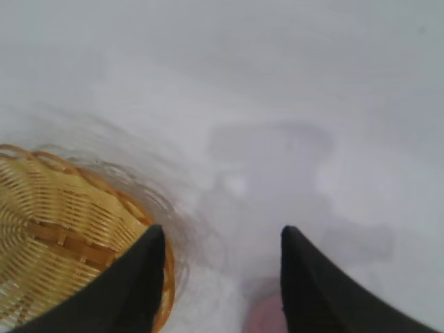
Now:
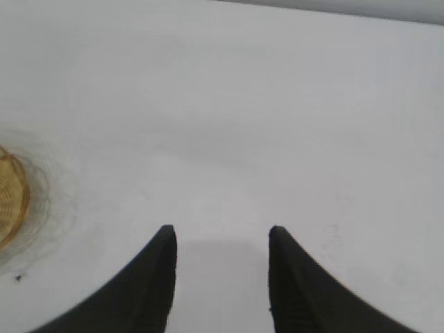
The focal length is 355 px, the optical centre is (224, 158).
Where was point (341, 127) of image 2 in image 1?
out of view
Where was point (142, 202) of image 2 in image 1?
hidden
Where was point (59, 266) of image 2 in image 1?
out of view
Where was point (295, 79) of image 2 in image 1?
out of view
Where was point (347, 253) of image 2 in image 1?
out of view
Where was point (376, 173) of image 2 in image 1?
out of view
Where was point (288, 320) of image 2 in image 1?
on the gripper
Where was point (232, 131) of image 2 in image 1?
out of view
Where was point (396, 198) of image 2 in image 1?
out of view
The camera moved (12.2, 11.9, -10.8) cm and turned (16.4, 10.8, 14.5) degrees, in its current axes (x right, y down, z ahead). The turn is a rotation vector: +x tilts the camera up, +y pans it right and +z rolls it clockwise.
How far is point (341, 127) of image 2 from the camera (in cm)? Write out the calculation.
In image 1: out of view, so can't triangulate
Depth ≈ 37.5 cm
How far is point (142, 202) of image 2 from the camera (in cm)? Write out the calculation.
In image 1: hidden, so can't triangulate
Depth ≈ 34.6 cm
